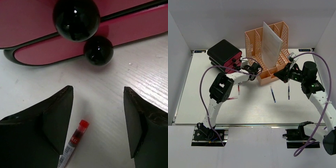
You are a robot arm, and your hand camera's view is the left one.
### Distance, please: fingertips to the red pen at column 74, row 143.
approximately 69 mm

